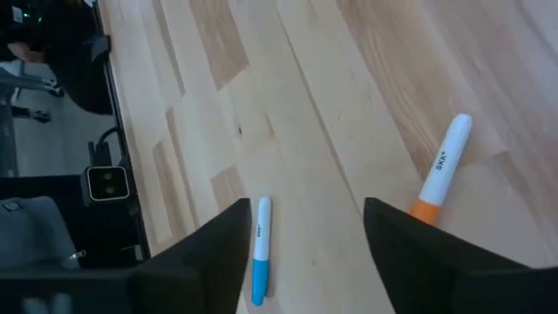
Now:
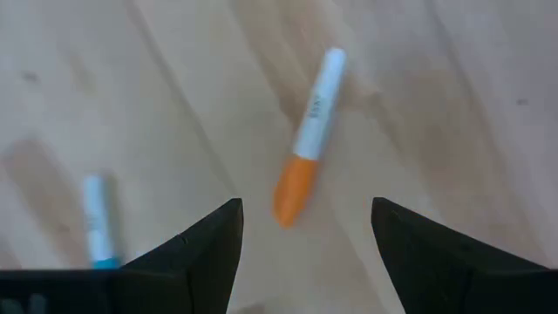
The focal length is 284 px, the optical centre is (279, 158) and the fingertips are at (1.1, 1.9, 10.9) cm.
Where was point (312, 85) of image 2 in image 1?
[440, 143]
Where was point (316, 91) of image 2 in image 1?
[443, 148]
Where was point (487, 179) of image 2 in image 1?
out of view
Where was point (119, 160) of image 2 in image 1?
[284, 189]
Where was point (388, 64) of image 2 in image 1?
[515, 128]
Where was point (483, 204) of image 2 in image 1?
out of view
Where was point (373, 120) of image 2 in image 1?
[498, 176]
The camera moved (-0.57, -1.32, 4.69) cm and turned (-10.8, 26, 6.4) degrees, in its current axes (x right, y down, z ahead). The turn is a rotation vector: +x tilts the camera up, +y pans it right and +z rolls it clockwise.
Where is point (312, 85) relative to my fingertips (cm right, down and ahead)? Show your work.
In image 1: (440, 143)
Lens distortion: small
With the camera's turn undone = (440, 143) rotated by (10.8, -26, -6.4) degrees = (294, 83)
Disparity in x = 294 - 312 = -18 px
Pixels from centre = 294 - 279 = 15 px
Depth = (focal length × move right - pixels from centre × move ahead) / disparity = (284 × (-0.57) - 15 × 4.69) / (-18) = (-161.88 - 70.35) / (-18) = -232.23 / (-18) = 12.9 cm
Right of the camera = (x - centre x) × depth / focal length = (312 - 279) × 12.9 / 284 = 1.5 cm
Down from the camera = (y - centre y) × depth / focal length = (85 - 158) × 12.9 / 284 = -3.3 cm
Offset = (right, down, depth) - fingertips = (1.5, -3.3, 12.9) - (1.1, 1.9, 10.9) = (0.4, -5.2, 2.0) cm
Between the fingers? no
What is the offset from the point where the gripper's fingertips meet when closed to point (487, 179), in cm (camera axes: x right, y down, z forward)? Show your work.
In image 1: out of view, so can't triangulate
Estimated depth ≈ 12.8 cm
Right of the camera = (x - centre x) × depth / focal length = (487 - 279) × 12.8 / 284 = 9.4 cm
Down from the camera = (y - centre y) × depth / focal length = (179 - 158) × 12.8 / 284 = 0.9 cm
Offset = (right, down, depth) - fingertips = (9.4, 0.9, 12.8) - (1.1, 1.9, 10.9) = (8.3, -1.0, 1.9) cm
Between the fingers? no
